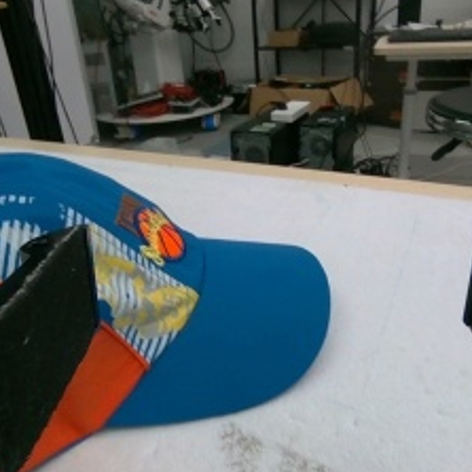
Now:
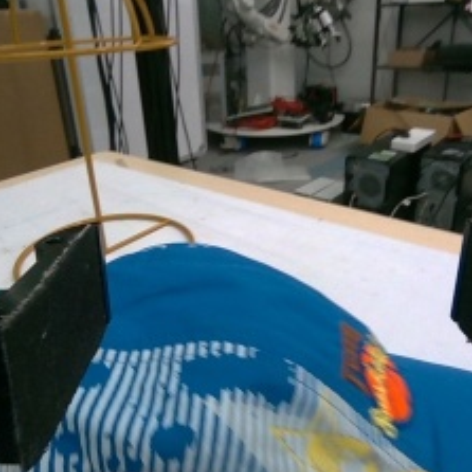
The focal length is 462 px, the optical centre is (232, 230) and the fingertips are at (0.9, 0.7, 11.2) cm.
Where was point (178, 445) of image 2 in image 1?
out of view
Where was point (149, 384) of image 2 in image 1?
out of view
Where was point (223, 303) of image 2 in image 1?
[15, 176]
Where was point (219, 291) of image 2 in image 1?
[13, 170]
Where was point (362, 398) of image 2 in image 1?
[133, 238]
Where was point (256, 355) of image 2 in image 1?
[34, 201]
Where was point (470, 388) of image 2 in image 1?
[245, 246]
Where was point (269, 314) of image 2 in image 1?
[52, 181]
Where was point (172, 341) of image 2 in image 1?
out of view
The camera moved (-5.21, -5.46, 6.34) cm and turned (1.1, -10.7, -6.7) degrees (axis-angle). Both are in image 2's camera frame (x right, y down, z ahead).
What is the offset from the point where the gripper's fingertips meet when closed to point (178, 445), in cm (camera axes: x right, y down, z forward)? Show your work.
Match in image 1: out of view, so can't triangulate
Estimated depth ~ 12.4 cm
Right of the camera = (x - centre x) * depth / focal length = (178 - 232) * 12.4 / 462 = -1.4 cm
Down from the camera = (y - centre y) * depth / focal length = (445 - 230) * 12.4 / 462 = 5.8 cm
From the fingertips = (right, down, depth) - fingertips = (-1.4, 5.8, 12.4) - (0.9, 0.7, 11.2) = (-2.3, 5.1, 1.2) cm
Between the fingers? no
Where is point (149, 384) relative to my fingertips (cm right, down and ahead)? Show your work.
Match in image 1: out of view, so can't triangulate
Estimated depth ~ 14.0 cm
Right of the camera = (x - centre x) * depth / focal length = (149 - 232) * 14.0 / 462 = -2.5 cm
Down from the camera = (y - centre y) * depth / focal length = (384 - 230) * 14.0 / 462 = 4.7 cm
From the fingertips = (right, down, depth) - fingertips = (-2.5, 4.7, 14.0) - (0.9, 0.7, 11.2) = (-3.4, 4.0, 2.8) cm
Between the fingers? no
